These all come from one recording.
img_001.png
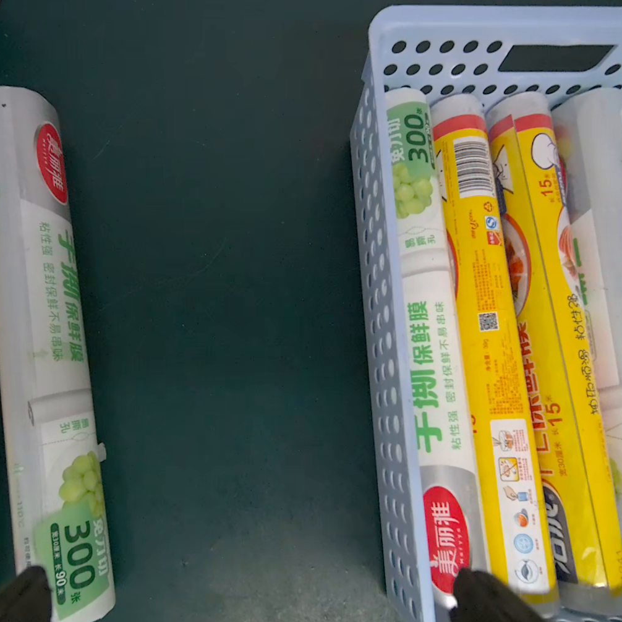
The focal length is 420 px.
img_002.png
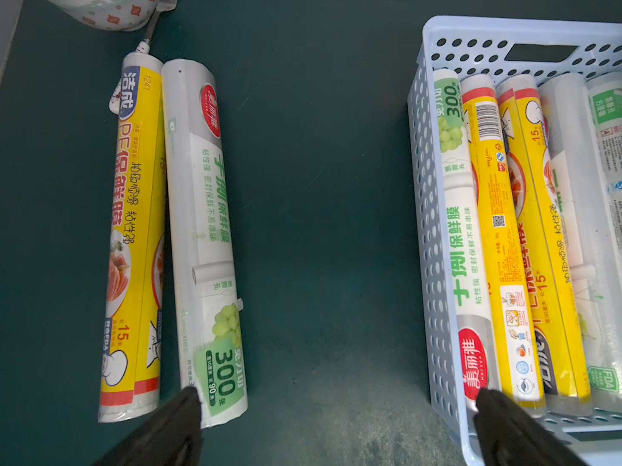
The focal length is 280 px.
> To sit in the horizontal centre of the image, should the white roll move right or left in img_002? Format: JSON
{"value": "left"}
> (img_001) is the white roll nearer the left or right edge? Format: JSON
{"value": "left"}
